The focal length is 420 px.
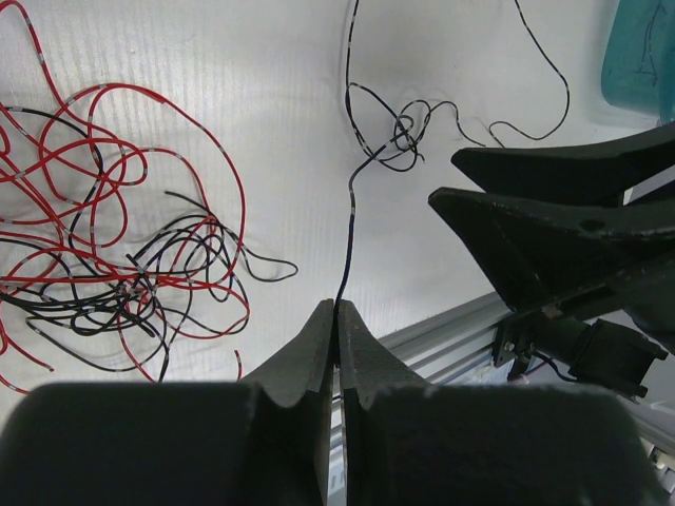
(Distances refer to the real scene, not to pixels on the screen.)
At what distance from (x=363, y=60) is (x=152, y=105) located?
132mm

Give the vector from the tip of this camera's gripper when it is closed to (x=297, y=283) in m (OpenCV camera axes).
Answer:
(-0.021, -0.003, 0.139)

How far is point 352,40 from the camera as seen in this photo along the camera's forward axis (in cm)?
24.3

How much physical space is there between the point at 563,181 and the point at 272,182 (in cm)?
17.2

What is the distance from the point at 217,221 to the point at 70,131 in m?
0.081

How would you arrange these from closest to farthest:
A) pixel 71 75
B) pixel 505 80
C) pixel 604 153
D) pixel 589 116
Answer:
pixel 71 75 < pixel 604 153 < pixel 505 80 < pixel 589 116

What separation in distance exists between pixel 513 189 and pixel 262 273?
0.552 feet

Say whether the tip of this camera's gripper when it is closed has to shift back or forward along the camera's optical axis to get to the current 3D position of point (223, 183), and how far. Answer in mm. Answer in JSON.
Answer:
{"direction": "forward", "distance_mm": 79}

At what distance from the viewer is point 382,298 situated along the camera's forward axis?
0.353 metres

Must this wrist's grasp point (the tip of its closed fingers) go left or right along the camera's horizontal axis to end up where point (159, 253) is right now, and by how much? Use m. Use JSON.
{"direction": "left", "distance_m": 0.090}

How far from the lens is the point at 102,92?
173 millimetres

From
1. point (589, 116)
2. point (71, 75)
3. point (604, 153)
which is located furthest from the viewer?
point (589, 116)

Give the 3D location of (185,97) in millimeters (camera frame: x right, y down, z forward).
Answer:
(-71, -82, 200)

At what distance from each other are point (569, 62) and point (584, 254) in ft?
0.953

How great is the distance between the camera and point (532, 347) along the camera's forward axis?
1.832 ft

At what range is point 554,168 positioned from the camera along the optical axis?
23.0 centimetres

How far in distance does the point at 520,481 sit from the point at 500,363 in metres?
0.570

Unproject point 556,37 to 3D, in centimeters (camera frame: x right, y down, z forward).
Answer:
(20.5, -20.3, 35.4)

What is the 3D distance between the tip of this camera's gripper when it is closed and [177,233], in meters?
0.113

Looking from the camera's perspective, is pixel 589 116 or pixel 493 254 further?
pixel 589 116

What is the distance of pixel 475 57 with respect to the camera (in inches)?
12.13

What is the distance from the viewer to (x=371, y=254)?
12.73 inches

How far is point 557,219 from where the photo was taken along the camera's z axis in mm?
194

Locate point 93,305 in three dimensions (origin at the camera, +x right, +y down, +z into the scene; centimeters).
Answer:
(-12.2, 2.1, 21.0)

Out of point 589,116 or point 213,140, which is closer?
point 213,140

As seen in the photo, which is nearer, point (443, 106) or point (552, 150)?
point (552, 150)

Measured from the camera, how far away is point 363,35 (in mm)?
245
